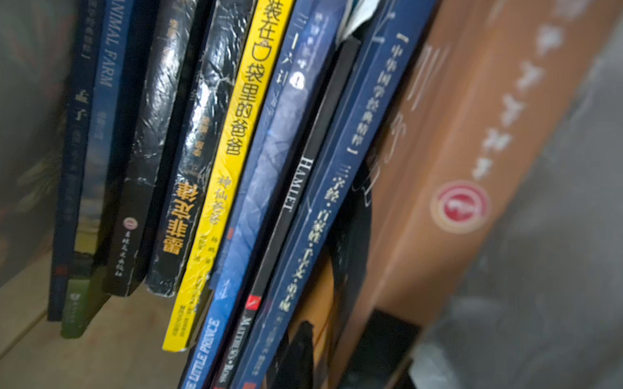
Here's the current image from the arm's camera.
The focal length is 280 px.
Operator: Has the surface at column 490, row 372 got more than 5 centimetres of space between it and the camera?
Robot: yep
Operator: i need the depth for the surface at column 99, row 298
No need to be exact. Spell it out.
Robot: fifteen centimetres
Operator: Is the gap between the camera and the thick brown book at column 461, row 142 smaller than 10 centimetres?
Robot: yep
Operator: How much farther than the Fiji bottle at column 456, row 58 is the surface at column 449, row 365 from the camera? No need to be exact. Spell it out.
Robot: not in this picture
